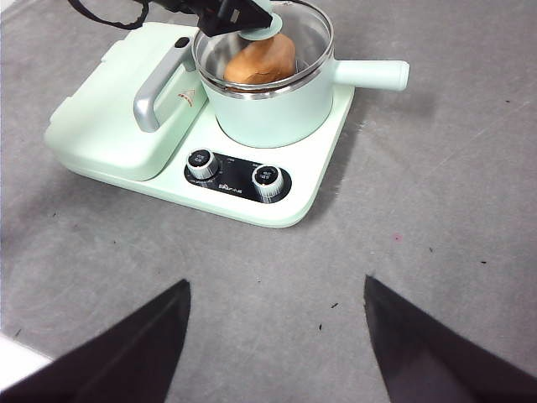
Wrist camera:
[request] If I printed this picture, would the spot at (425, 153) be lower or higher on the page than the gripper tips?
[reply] higher
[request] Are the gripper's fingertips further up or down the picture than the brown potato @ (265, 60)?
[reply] down
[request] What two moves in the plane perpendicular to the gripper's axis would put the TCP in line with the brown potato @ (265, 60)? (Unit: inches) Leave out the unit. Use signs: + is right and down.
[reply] [-0.4, -2.5]
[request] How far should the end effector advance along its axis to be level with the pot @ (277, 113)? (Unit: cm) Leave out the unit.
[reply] 31.0
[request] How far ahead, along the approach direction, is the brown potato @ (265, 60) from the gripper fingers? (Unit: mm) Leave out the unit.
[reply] 343
